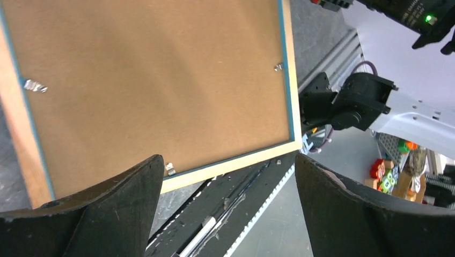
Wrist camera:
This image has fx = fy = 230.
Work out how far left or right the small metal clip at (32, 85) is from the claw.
left 0.180 m
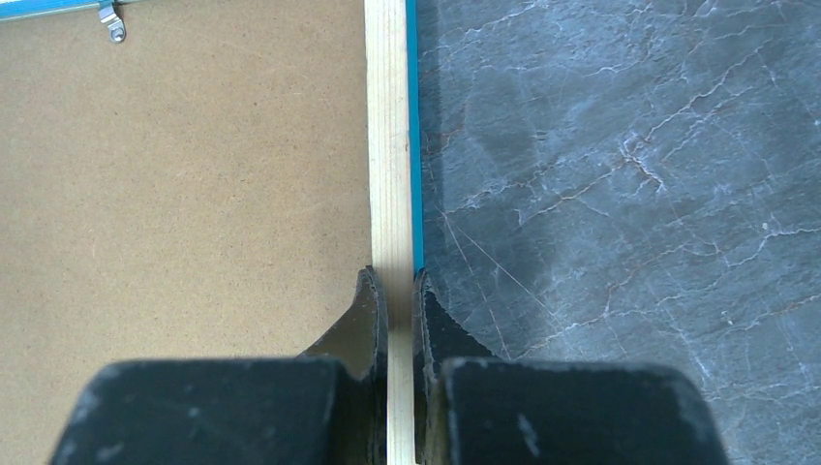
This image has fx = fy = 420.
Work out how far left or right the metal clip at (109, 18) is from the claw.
left 0.129 m
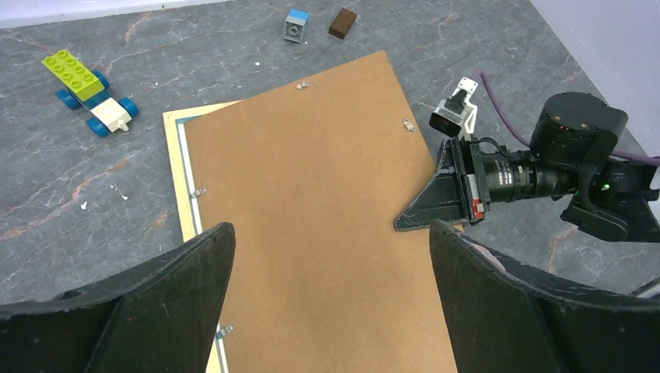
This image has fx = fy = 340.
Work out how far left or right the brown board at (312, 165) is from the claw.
left 0.026 m
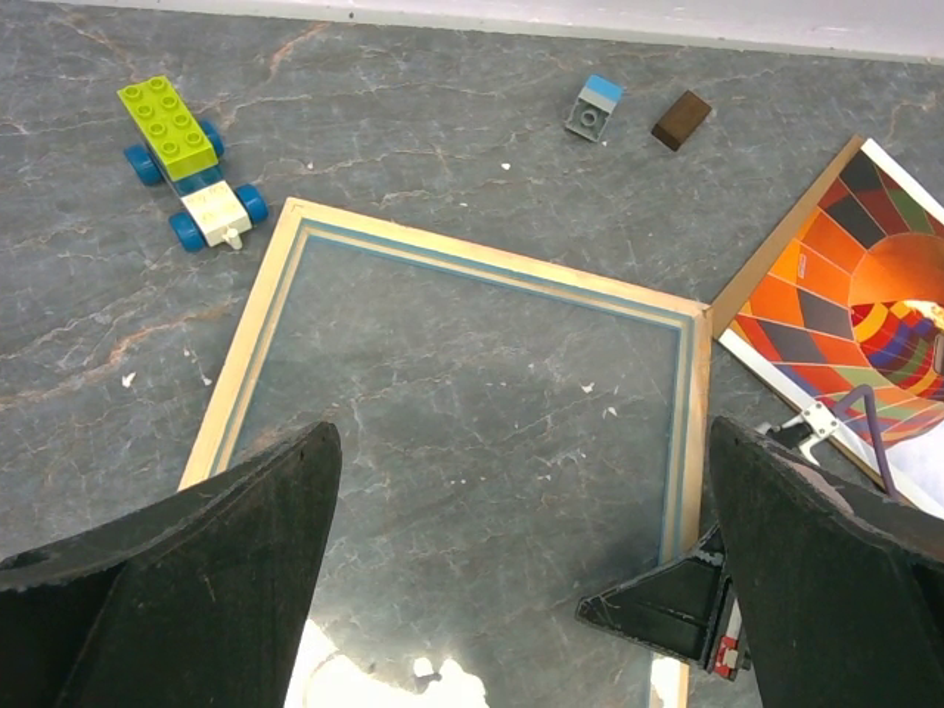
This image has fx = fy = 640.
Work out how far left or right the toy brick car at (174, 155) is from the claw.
left 0.224 m
